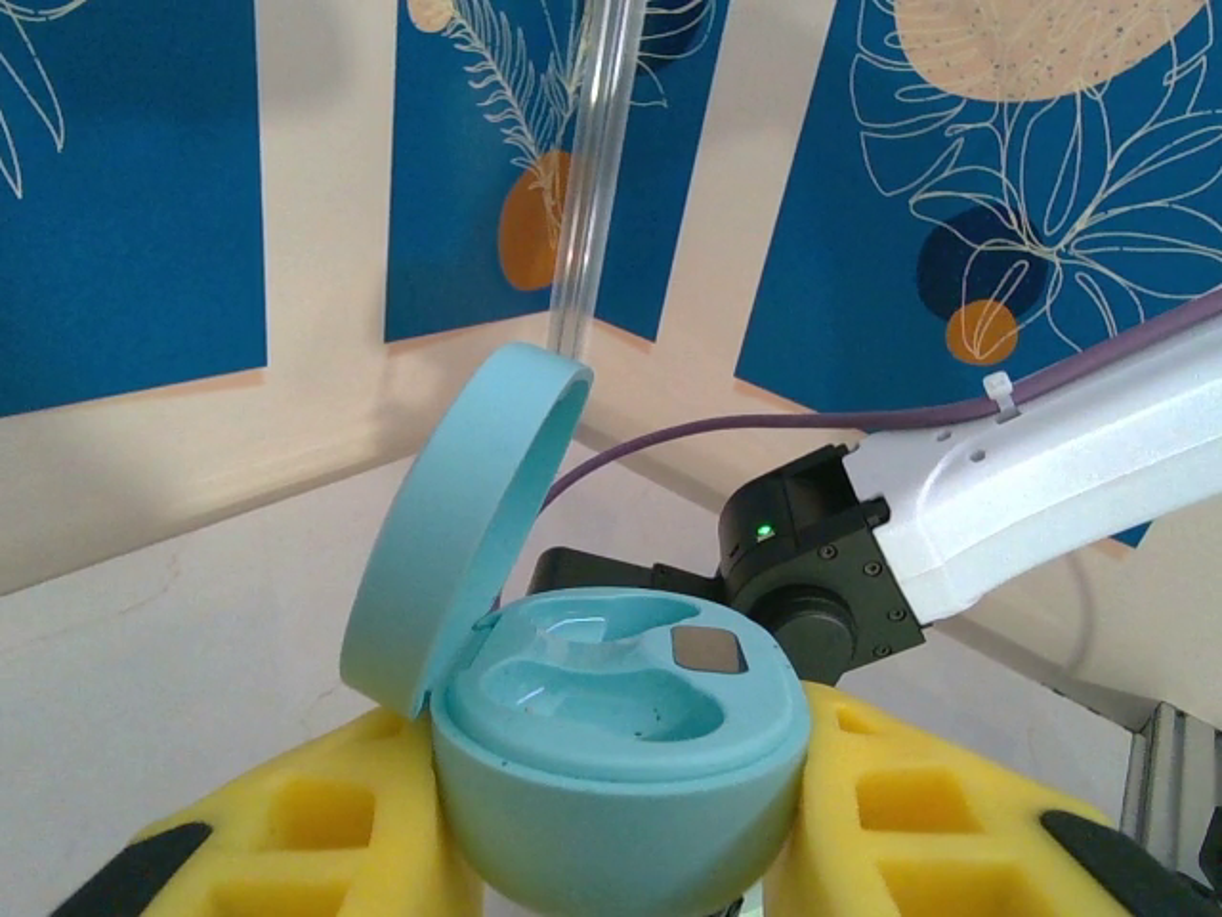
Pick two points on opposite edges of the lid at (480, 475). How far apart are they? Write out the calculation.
Physical span ≈ 4.2 cm
Edge pixels: (370, 698), (543, 351)
Apparent span = sqrt((543 - 370)^2 + (698 - 351)^2) = 388 px
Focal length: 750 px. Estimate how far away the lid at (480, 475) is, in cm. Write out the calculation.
Distance from the camera = focal length * physical span / apparent span = 750 * 4.2 / 388 = 8.1 cm
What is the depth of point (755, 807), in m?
0.069
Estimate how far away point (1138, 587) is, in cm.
66.0
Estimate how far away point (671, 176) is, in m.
0.834
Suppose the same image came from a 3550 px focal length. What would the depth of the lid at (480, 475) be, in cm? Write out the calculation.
Distance from the camera = focal length * physical span / apparent span = 3550 * 4.2 / 388 = 38.4 cm
